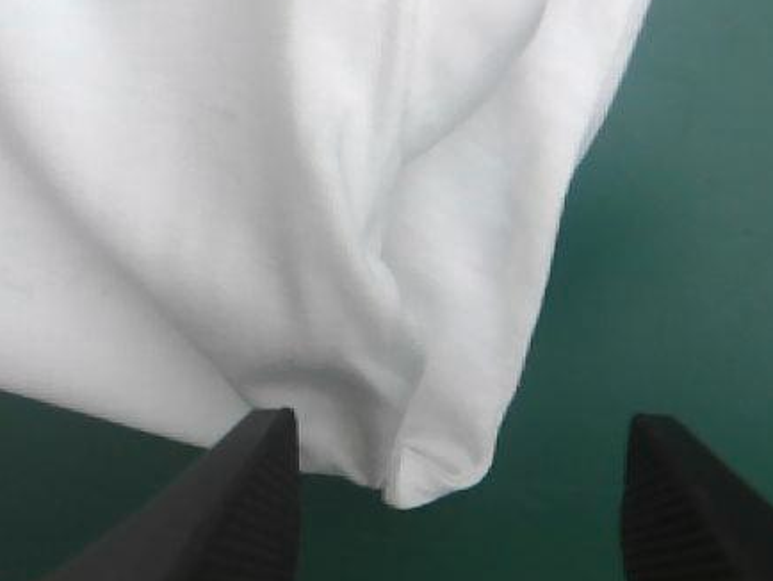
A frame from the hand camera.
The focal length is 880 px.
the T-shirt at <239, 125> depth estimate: 14 centimetres
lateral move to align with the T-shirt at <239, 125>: Left by 4 centimetres
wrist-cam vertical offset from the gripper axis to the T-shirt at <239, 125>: Up by 4 centimetres
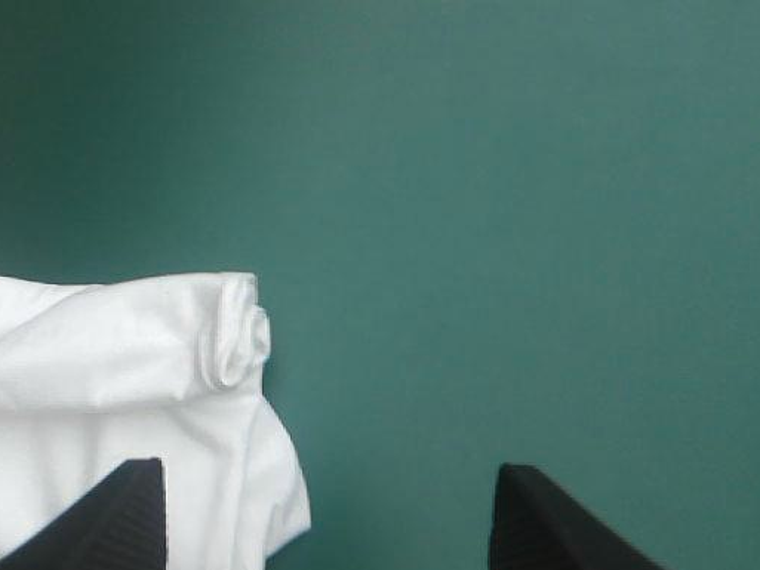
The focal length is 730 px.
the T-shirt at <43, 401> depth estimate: 32 centimetres
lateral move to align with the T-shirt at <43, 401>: Left by 12 centimetres
